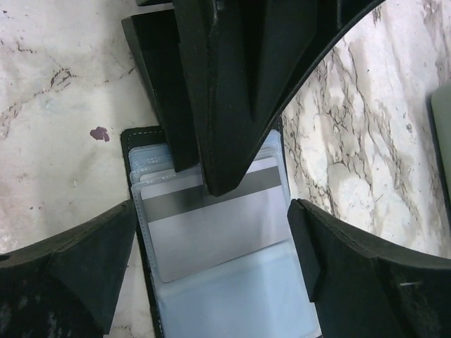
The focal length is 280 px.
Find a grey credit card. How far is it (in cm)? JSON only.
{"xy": [201, 230], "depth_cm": 16.3}
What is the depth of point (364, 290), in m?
0.078
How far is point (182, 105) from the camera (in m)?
0.147
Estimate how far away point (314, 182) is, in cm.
21.4
